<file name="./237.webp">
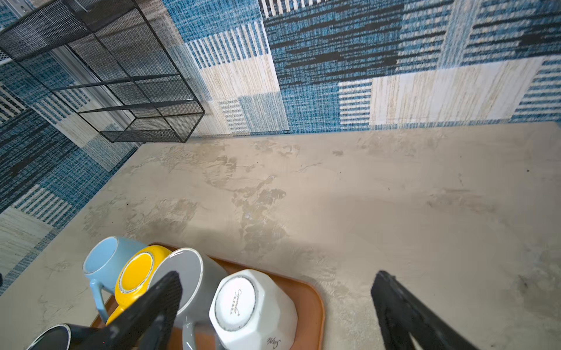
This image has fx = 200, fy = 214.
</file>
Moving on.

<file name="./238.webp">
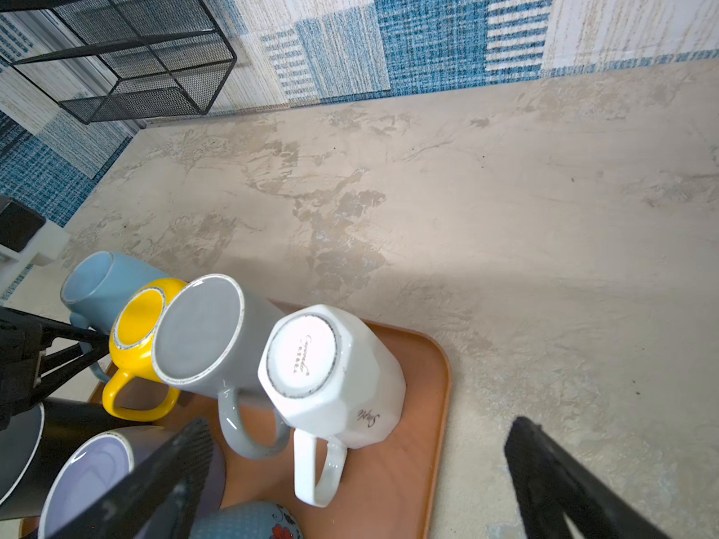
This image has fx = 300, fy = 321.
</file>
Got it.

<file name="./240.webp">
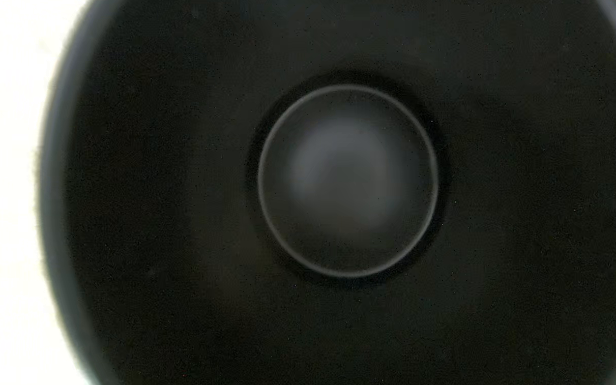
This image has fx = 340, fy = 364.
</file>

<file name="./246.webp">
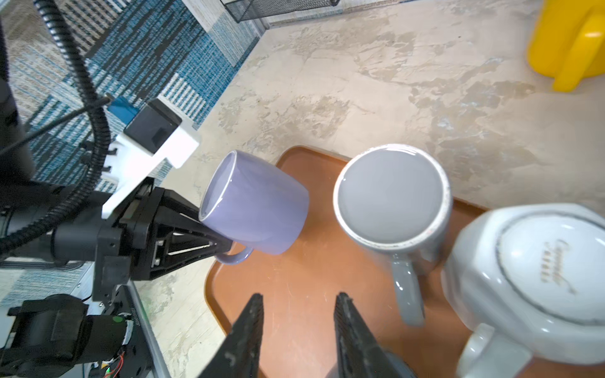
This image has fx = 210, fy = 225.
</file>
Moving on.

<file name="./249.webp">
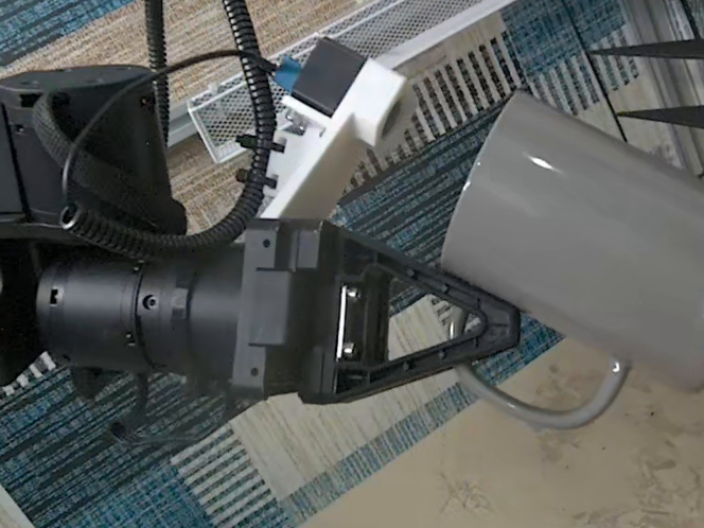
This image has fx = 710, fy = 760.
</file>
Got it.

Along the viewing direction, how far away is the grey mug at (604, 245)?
25.6 cm
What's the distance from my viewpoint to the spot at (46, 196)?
31.0 cm
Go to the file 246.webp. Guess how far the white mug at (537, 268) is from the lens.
10.0 cm
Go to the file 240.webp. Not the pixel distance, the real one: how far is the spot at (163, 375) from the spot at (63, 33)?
26.2 cm
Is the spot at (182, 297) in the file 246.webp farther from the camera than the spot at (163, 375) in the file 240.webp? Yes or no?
yes
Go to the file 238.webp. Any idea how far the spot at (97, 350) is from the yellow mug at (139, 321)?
8.8 cm
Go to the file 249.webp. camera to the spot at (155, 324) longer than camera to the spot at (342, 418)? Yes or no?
no
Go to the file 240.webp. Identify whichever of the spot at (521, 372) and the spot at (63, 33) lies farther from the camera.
the spot at (63, 33)
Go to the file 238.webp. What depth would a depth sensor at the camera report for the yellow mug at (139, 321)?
25.0 cm
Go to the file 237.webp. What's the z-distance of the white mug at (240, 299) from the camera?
20.3 cm
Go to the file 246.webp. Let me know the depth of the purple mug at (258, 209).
19.9 cm
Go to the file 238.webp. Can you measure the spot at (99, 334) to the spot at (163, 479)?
30.4 cm
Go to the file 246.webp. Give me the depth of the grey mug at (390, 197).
14.6 cm
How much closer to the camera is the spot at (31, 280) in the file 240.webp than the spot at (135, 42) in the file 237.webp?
27.7 cm
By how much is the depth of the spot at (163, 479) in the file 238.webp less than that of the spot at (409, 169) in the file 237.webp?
30.3 cm
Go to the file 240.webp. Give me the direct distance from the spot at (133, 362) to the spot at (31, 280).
22.3 cm
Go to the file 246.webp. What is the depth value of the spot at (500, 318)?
10.8 cm
